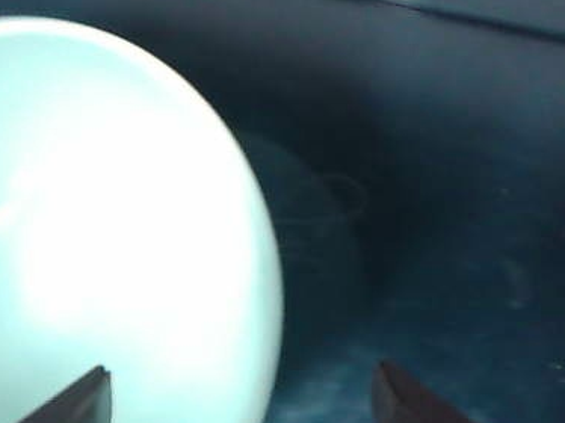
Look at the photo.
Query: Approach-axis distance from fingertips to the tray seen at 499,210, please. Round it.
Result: 5 cm
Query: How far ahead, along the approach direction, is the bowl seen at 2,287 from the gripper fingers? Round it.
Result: 7 cm
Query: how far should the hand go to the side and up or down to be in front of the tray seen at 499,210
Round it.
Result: Right by 6 cm and up by 2 cm
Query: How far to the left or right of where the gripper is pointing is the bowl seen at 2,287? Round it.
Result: Left by 7 cm
